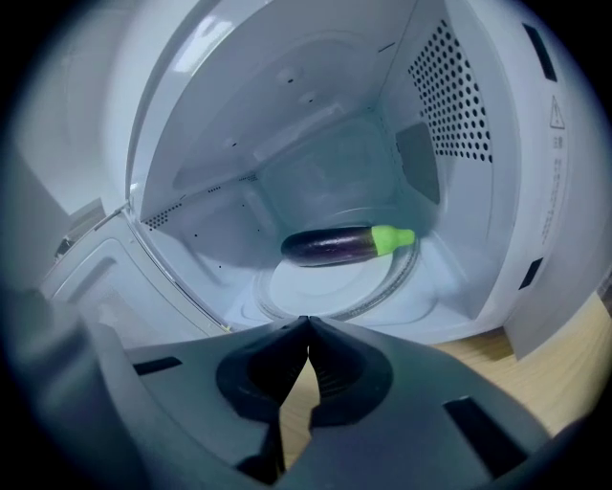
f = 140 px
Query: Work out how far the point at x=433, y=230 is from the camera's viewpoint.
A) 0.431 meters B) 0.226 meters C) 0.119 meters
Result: C) 0.119 meters
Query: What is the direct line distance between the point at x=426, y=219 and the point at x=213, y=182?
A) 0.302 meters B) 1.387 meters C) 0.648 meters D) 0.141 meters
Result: A) 0.302 meters
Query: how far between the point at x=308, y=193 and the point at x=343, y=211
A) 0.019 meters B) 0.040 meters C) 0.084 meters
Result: C) 0.084 meters
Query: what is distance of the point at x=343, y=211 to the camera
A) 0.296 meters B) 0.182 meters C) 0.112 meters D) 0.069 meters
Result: A) 0.296 meters
